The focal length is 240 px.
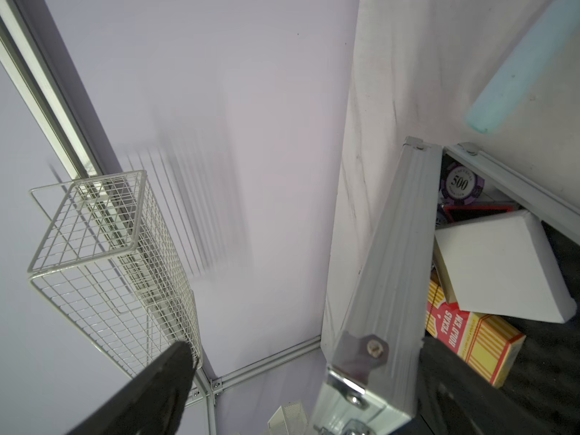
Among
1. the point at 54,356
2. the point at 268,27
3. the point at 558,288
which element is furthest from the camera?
the point at 54,356

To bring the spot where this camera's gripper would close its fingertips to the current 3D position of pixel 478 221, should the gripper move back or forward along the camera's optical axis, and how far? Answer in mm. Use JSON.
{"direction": "forward", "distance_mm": 90}

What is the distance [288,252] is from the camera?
591 mm

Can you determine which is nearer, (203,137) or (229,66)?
(229,66)

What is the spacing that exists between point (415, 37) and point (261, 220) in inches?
14.68

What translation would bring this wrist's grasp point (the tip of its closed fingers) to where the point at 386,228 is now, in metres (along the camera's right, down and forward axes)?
(0.044, -0.044, 0.029)

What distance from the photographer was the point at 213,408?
0.782m

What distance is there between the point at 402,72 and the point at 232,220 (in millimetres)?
364

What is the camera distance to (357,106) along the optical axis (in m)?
0.378

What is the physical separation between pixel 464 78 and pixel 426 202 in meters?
0.155

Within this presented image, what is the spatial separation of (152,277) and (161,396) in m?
0.427

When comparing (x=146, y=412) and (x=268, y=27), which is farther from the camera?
(x=268, y=27)

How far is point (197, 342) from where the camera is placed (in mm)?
500

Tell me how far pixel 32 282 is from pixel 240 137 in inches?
11.27

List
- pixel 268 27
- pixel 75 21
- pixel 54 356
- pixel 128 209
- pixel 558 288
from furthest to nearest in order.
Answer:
pixel 54 356
pixel 128 209
pixel 268 27
pixel 75 21
pixel 558 288

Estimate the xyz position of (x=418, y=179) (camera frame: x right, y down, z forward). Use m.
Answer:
(0.089, -0.024, 0.162)

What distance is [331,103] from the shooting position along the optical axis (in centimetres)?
41.6

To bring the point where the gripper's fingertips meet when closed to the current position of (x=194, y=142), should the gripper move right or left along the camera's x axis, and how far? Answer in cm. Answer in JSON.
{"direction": "left", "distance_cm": 15.3}

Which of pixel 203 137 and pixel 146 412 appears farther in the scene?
pixel 203 137

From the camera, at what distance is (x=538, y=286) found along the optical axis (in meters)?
0.154

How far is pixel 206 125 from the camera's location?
0.376 meters

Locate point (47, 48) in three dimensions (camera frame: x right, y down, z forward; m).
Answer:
(-0.258, -0.169, 0.275)

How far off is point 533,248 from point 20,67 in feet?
1.538

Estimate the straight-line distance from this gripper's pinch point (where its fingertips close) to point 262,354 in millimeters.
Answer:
828

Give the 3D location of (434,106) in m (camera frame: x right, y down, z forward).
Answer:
(0.155, -0.111, 0.251)

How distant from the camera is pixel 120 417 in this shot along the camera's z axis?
0.065 metres

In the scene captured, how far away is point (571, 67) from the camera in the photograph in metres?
0.147
